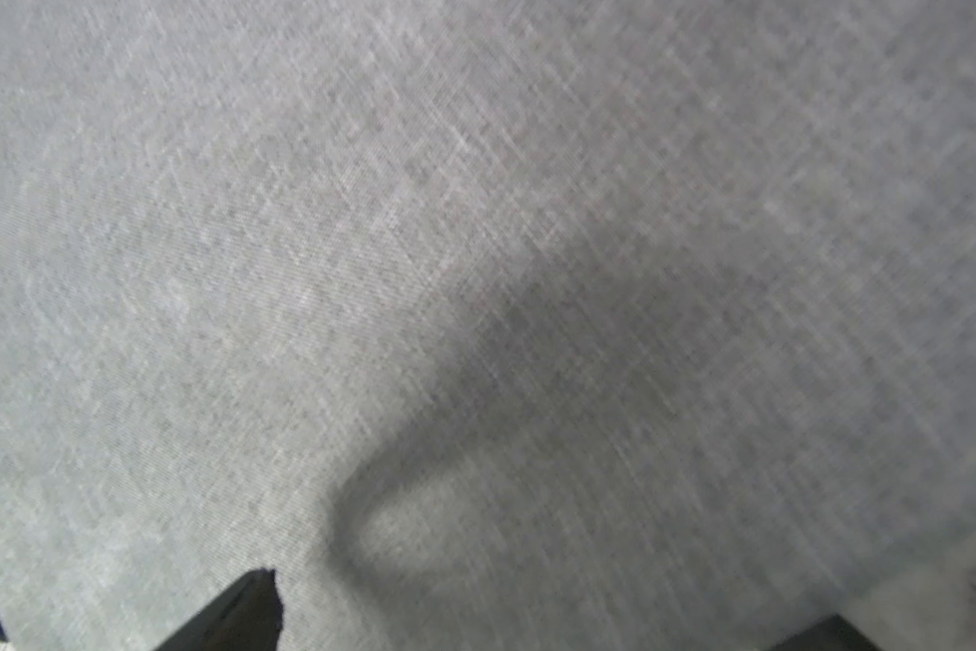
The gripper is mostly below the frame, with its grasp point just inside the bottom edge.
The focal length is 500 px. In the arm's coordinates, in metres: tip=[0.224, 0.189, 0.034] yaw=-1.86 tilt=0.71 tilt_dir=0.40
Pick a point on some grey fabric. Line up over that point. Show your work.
Grey fabric: at (549, 265)
Where the gripper would land: (529, 616)
Error right in the image ~ 0.009 m
Error up in the image ~ 0.061 m
Image right, in the arm's axes = (cos(yaw), sin(yaw)) = (cos(-1.86), sin(-1.86)) = (-0.285, -0.958)
Image up, in the arm's axes = (-sin(yaw), cos(yaw)) = (0.958, -0.285)
Move = error right * image right + error up * image up = 0.009 * (-0.285, -0.958) + 0.061 * (0.958, -0.285) = (0.056, -0.026) m
Target = tip + move = (0.224, 0.189) + (0.056, -0.026) = (0.280, 0.163) m
Length of the move = sqrt(0.056**2 + (-0.026)**2) = 0.062 m
Lined up already (within 0.02 m)? 0.062 >= 0.02, so no
